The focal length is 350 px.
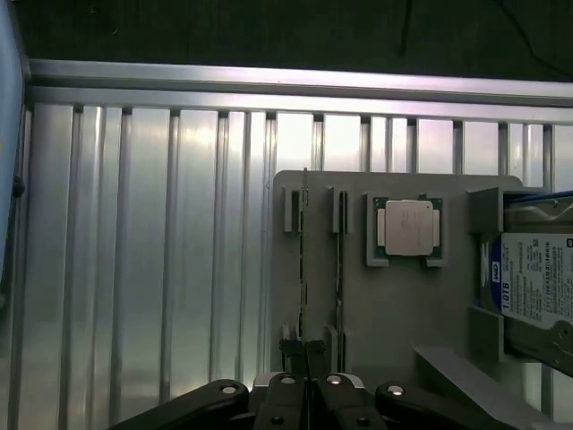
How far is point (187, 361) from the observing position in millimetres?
284

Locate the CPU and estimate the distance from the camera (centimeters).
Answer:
[409,227], 27.3 centimeters

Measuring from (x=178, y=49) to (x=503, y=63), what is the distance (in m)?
1.107

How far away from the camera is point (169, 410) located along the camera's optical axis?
0.087 meters

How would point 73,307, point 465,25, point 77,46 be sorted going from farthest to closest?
point 465,25 → point 77,46 → point 73,307

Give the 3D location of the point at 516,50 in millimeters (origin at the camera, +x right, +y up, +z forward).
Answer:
(800, 585, 1211)

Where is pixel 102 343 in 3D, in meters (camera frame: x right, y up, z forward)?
(-0.148, -0.101, 0.283)

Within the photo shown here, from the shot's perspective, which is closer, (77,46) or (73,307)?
(73,307)

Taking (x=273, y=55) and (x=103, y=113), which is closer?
(x=103, y=113)

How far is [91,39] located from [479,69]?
1302 mm

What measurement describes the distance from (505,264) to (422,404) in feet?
0.662

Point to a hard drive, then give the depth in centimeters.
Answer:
[537,287], 22.1 centimeters

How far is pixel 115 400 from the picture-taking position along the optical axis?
281mm

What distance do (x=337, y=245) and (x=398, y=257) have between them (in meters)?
0.052

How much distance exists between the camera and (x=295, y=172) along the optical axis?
0.944ft

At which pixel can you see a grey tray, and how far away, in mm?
(394, 332), 283 mm

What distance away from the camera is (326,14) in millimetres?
1187

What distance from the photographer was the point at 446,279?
0.286 metres

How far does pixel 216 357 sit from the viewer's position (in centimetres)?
28.5

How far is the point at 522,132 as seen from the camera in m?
0.302
